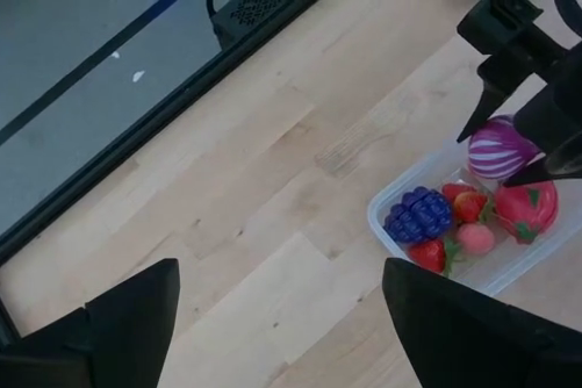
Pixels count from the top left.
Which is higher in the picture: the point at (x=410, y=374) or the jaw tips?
The jaw tips.

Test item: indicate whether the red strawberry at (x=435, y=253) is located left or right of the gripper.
Right.

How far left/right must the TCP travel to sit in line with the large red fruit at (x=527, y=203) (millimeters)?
227mm to the right.

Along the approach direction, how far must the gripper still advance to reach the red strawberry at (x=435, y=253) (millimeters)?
206mm.

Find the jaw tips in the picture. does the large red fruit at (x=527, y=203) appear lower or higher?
Higher.

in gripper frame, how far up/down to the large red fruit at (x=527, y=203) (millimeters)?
46mm down.

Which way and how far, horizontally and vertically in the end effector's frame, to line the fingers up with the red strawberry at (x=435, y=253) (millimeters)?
154mm to the right and 94mm down.

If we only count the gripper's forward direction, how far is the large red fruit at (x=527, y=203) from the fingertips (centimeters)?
20.6cm.

